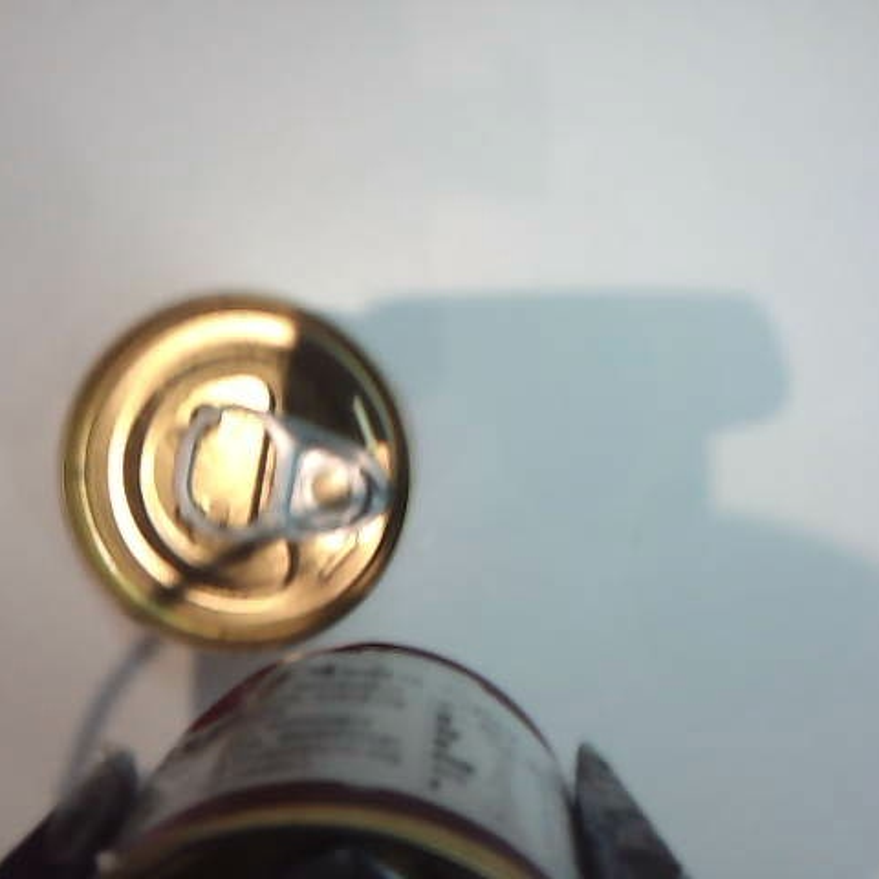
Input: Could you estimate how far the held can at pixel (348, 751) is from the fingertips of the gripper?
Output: 22 millimeters.
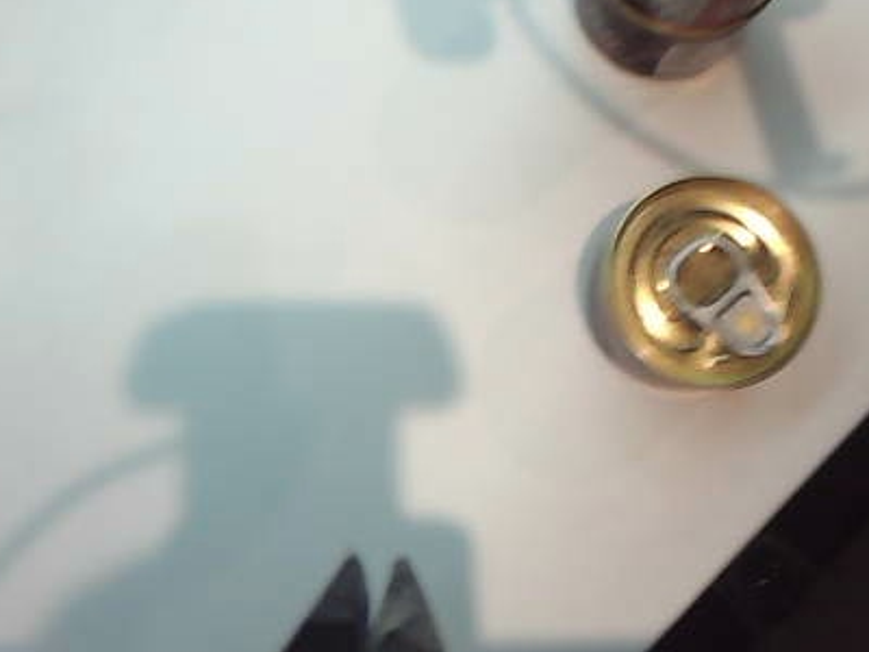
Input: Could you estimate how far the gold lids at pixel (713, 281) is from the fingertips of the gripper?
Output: 172 millimeters.
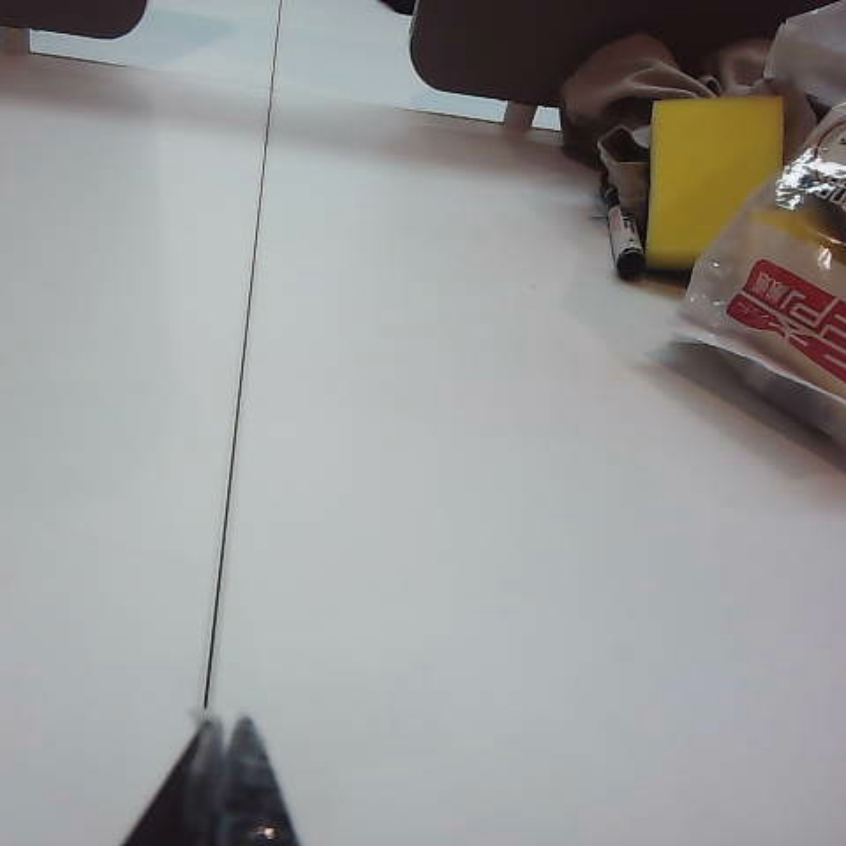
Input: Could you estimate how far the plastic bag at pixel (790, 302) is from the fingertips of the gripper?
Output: 352 millimeters.
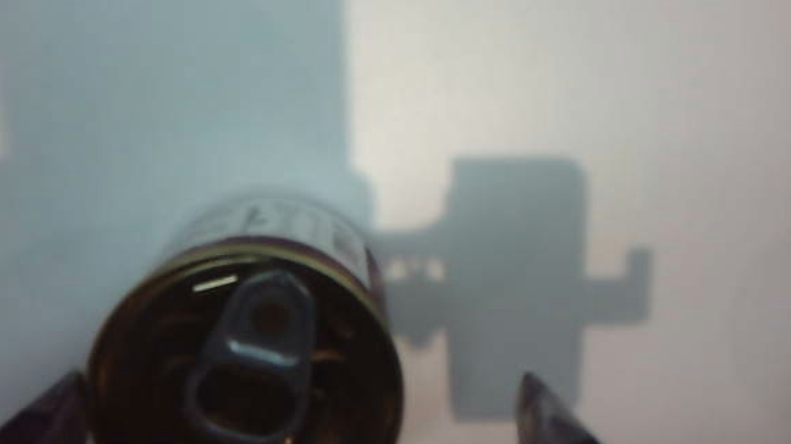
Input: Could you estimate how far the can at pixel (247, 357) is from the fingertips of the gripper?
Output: 11 millimeters.
